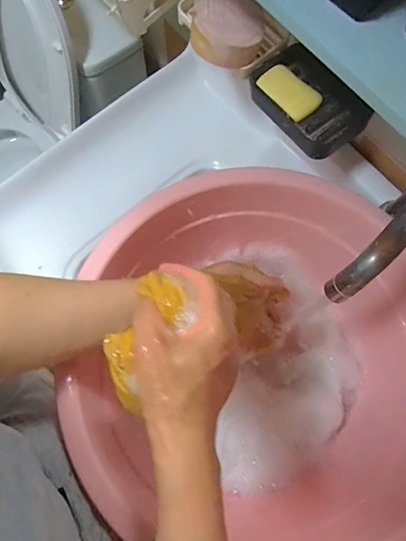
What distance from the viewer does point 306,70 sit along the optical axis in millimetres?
504

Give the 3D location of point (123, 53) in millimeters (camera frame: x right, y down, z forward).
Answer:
(-160, -435, 787)

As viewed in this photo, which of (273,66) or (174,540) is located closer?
(174,540)

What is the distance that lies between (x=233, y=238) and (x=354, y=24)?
271 mm

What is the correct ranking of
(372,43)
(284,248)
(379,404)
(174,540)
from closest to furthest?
1. (174,540)
2. (372,43)
3. (379,404)
4. (284,248)

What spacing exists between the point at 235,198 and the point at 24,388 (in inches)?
12.31

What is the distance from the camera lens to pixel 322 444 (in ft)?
1.590

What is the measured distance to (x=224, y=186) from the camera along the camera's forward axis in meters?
0.449

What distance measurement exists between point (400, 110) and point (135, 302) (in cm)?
28.9

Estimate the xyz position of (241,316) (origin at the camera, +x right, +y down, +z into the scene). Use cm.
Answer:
(3.9, 4.6, 39.7)

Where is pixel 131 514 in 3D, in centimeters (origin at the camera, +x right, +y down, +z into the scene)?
(-6.5, 22.3, 35.9)

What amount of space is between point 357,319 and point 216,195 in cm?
26.1

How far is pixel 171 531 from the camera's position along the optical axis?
0.252 m

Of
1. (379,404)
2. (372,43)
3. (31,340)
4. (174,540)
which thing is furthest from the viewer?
(379,404)

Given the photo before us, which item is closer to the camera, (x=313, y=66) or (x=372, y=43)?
(x=372, y=43)

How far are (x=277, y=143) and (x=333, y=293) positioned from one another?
32.7cm

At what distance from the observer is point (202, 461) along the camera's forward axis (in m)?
0.265

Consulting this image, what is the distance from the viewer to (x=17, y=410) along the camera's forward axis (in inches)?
15.08

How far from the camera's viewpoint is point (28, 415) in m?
0.384

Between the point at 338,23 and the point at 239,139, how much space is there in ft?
0.864

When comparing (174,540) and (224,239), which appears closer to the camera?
(174,540)

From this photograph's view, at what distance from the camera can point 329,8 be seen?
1.146 ft

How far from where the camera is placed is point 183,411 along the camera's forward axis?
263 millimetres
